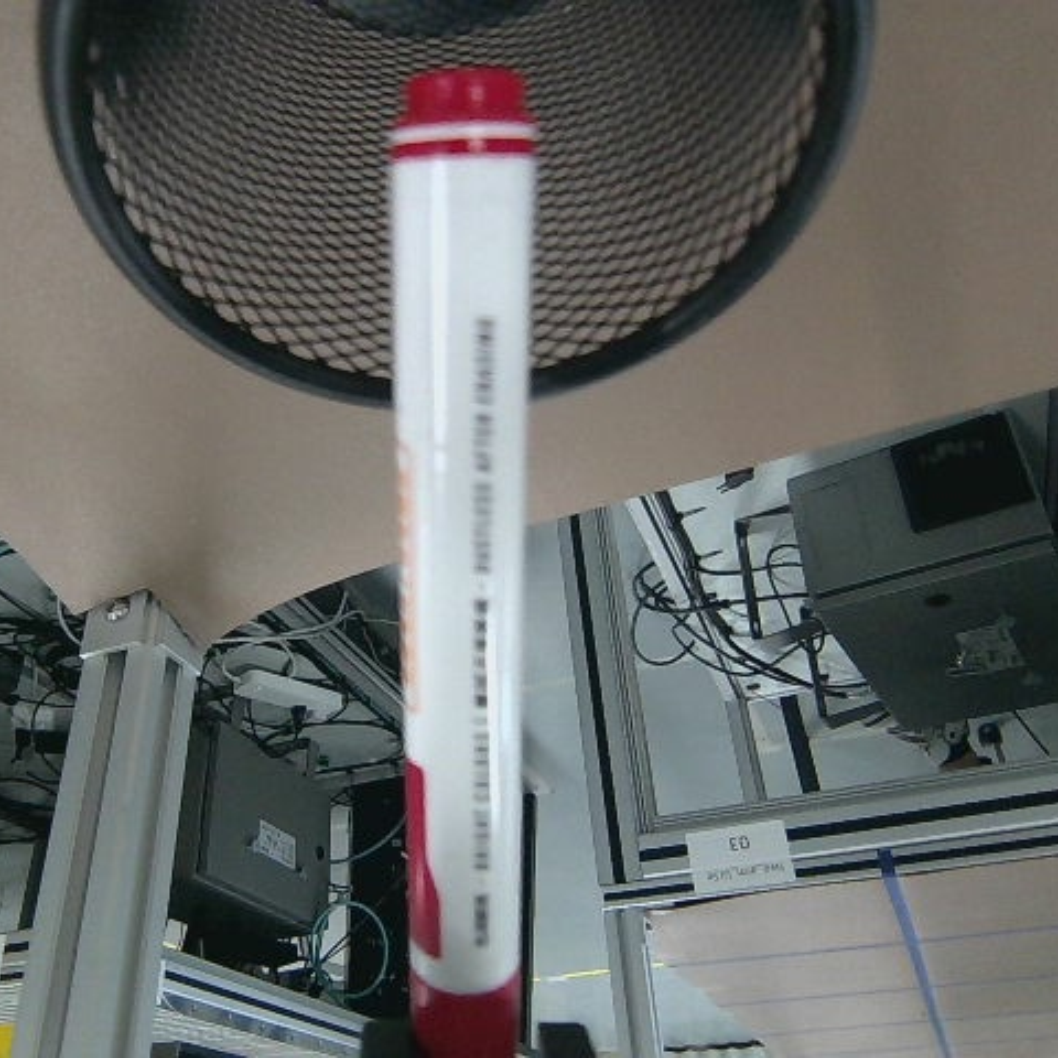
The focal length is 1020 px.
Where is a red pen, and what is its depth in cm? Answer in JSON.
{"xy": [461, 554], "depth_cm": 10.8}
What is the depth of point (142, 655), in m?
0.366
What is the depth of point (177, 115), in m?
0.148
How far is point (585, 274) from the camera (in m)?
0.157
